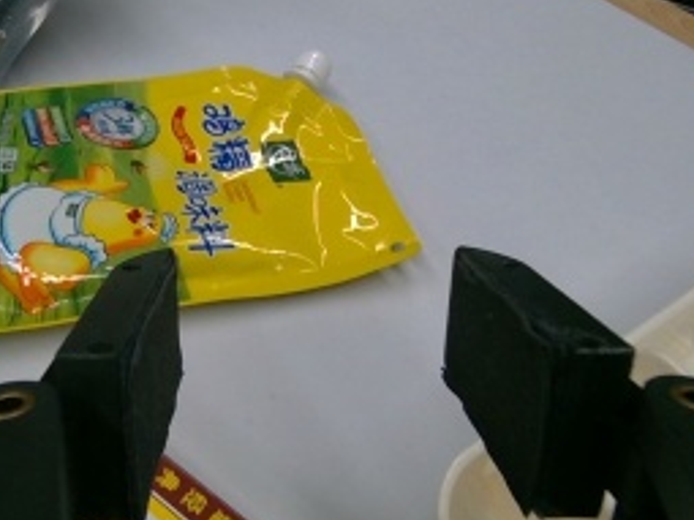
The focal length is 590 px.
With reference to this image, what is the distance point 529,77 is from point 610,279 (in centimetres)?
14.7

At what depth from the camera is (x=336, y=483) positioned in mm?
214

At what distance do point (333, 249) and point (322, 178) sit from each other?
0.044 metres

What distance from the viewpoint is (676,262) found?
0.296 meters

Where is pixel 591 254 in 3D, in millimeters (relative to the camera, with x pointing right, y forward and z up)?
(112, 293, 3)

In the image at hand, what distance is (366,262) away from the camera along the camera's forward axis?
0.261 meters

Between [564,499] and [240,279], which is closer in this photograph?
[564,499]

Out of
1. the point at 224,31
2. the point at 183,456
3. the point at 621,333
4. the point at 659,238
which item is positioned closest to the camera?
the point at 183,456

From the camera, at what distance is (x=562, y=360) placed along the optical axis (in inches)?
2.88

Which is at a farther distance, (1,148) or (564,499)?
(1,148)

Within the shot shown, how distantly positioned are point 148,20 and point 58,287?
0.732ft

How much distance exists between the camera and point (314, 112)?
314 millimetres

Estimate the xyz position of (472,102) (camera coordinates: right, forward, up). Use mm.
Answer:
(71, 353, 91)

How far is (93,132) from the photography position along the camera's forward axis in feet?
0.915

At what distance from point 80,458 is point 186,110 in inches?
10.43

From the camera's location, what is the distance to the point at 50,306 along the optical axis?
0.226 meters

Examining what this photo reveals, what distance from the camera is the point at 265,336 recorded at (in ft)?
0.805

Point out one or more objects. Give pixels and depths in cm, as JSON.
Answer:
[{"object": "yellow pouch", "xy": [164, 197], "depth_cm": 26.3}]
